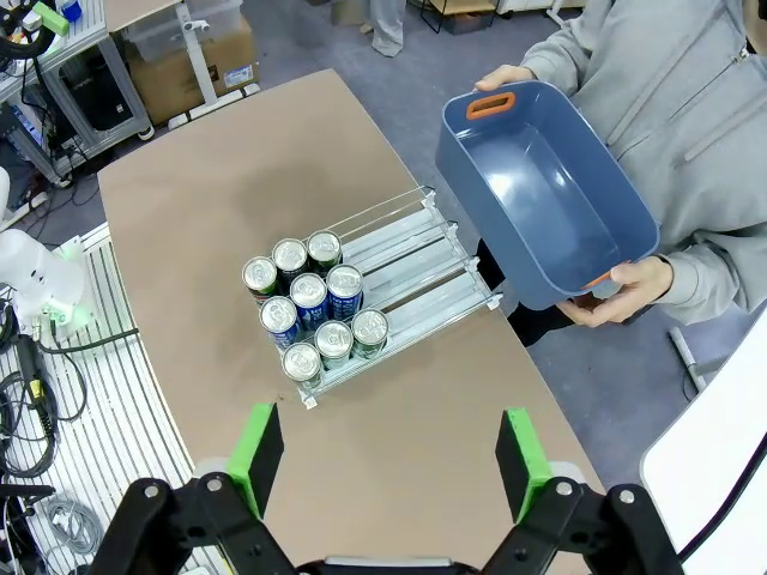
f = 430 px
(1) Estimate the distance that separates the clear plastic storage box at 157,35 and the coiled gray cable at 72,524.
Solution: The distance is about 179.6 centimetres.
